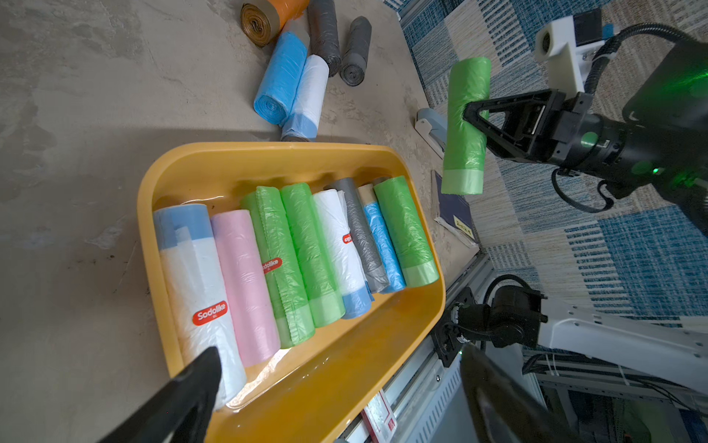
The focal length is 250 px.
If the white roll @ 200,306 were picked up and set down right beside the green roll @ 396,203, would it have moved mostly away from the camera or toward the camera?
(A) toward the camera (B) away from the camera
B
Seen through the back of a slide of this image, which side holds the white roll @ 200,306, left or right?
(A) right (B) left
A
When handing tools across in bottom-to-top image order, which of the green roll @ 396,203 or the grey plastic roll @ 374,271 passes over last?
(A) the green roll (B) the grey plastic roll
A
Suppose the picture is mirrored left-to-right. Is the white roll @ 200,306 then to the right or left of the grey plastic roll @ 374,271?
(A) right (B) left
A
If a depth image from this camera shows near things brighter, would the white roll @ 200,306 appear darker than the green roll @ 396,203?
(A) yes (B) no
B
